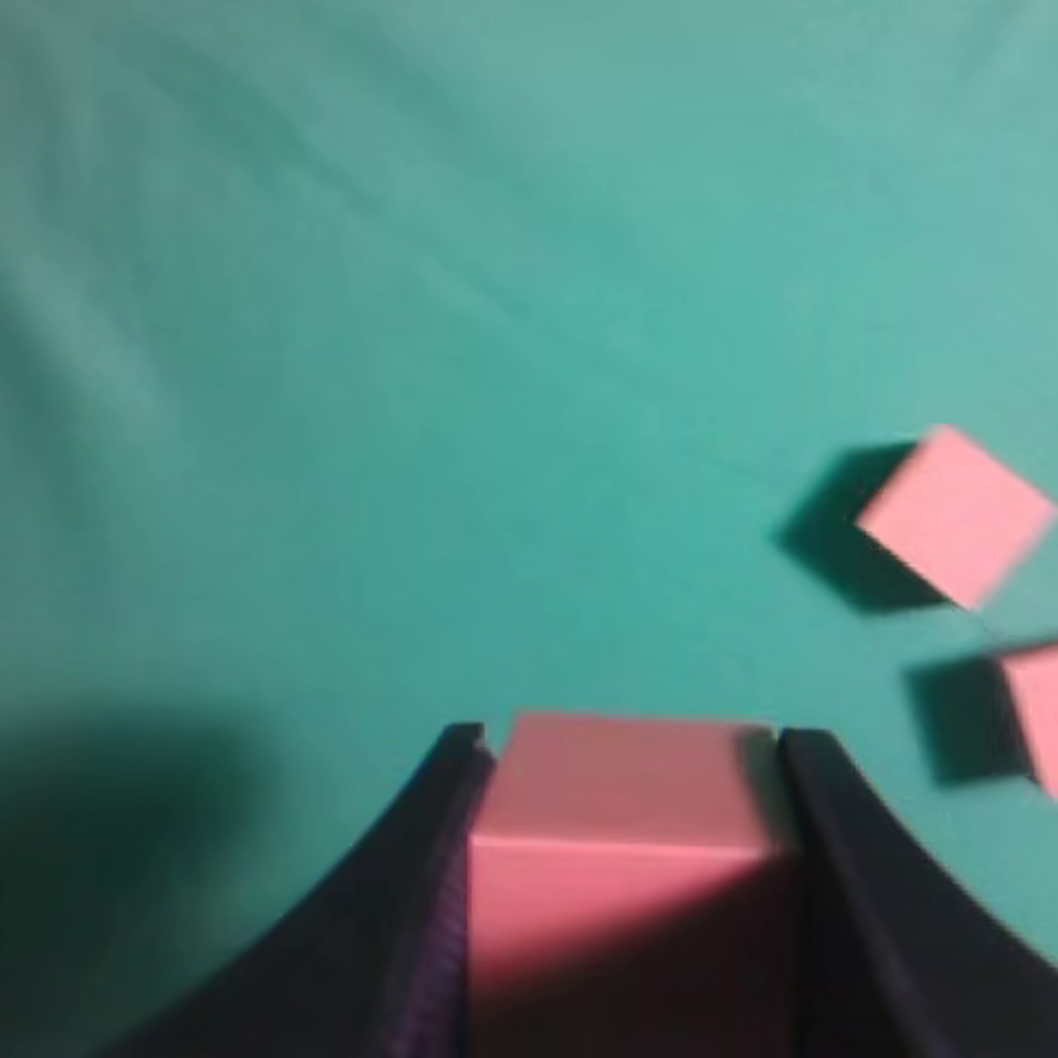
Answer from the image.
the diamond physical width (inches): 1.3
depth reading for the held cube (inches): 3.6
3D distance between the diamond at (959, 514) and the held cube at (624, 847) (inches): 6.4
